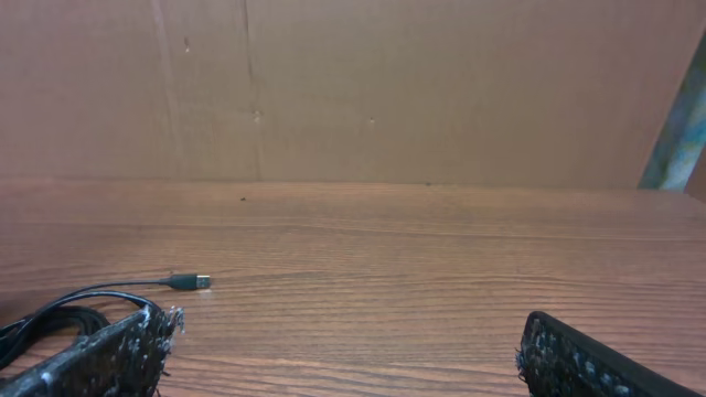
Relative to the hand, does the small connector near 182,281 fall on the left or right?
left
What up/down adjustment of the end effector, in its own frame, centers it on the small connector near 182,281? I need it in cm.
down 17.5
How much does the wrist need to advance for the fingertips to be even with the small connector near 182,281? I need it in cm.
24.3
